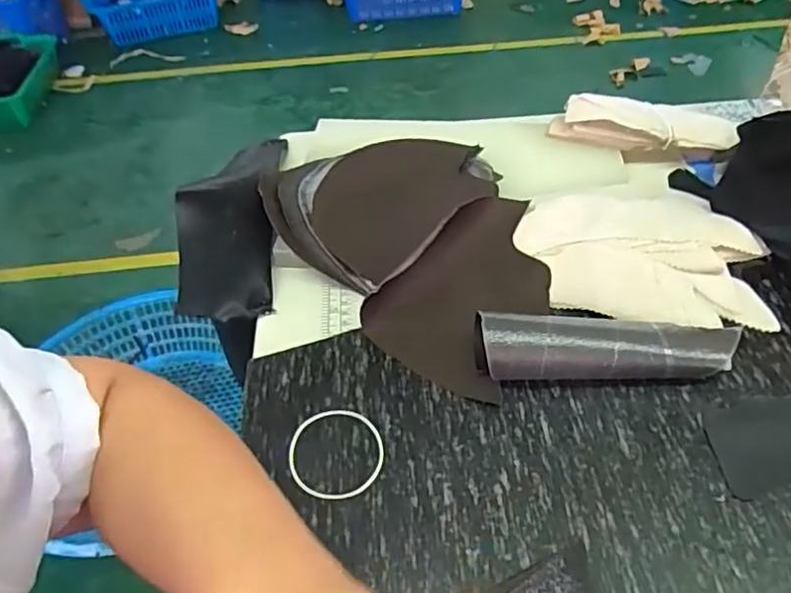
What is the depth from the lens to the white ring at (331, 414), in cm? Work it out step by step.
Edges: (287, 455), (385, 455)
Real size parallel to the image plane ≈ 5.9 cm
Apparent size = 385 - 287 = 98 px
Focal length ≈ 620 px
Distance from the camera = focal length * real size / apparent size = 620 * 5.9 / 98 = 37.3 cm
